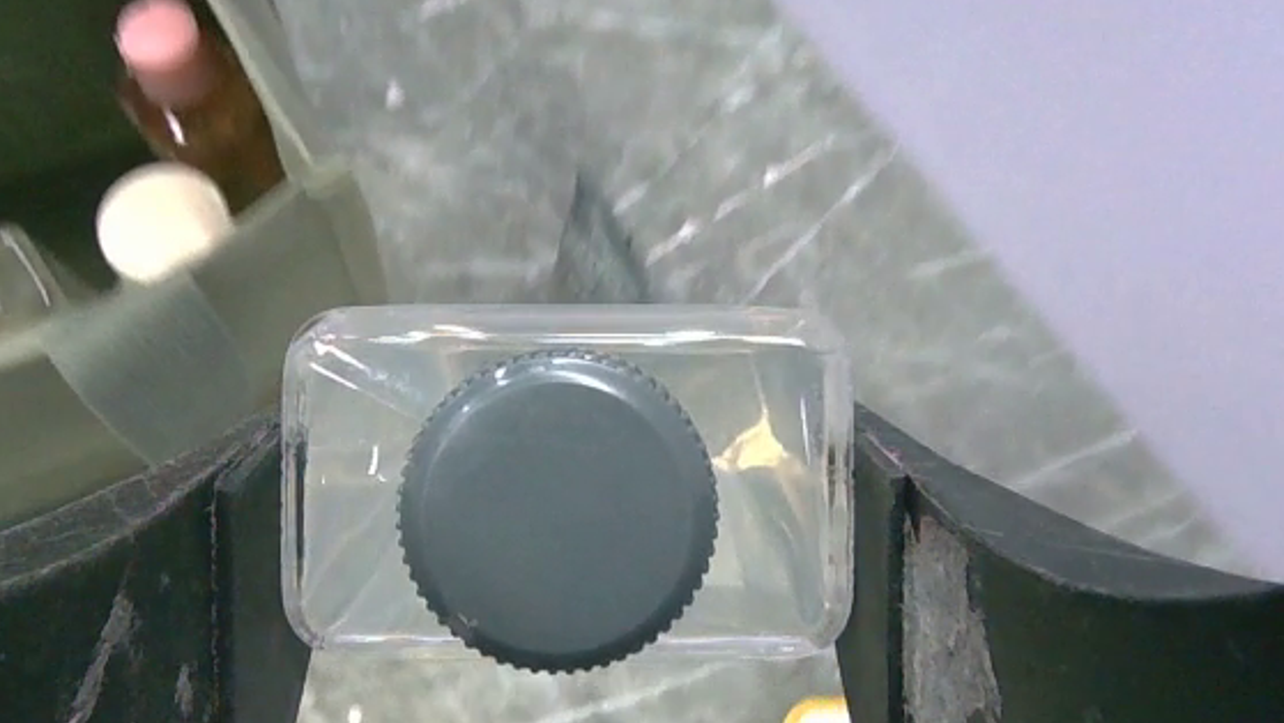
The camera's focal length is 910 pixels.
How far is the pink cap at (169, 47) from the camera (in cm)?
33.8
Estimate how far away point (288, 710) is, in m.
0.11
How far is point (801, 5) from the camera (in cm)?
63.5
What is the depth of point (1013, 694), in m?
0.07
